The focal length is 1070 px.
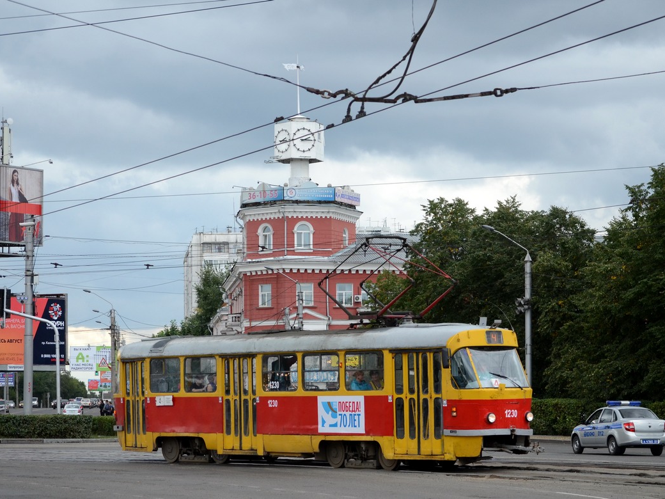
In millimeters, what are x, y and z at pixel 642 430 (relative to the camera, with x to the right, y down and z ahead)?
(8056, 4705, 27594)

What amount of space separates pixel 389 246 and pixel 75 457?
10.6 m

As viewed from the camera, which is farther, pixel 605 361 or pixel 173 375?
pixel 605 361

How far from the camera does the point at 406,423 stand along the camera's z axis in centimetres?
2030

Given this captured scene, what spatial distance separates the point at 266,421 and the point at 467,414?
5.14 m

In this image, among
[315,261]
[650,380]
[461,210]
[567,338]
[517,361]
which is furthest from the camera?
[315,261]

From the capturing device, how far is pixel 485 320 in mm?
22101

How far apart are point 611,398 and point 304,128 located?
40.3m

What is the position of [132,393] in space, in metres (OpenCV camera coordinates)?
(-4.90, 3.52, 26.16)

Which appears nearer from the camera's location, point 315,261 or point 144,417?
point 144,417

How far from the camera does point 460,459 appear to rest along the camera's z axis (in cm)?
1989

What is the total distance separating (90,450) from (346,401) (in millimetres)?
15460

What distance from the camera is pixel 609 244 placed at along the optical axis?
46095 millimetres

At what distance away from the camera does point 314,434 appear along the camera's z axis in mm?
21832

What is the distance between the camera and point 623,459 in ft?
81.1

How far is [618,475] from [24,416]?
1153 inches

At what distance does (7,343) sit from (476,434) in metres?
47.5

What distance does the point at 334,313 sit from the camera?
7781 cm

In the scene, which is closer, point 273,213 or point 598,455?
point 598,455

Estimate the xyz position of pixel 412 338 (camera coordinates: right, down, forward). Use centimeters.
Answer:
(153, 171, 2052)

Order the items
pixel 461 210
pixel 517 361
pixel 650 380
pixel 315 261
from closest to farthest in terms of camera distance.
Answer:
pixel 517 361 → pixel 650 380 → pixel 461 210 → pixel 315 261

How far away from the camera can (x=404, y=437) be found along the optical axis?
2033cm

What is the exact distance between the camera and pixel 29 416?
137 feet
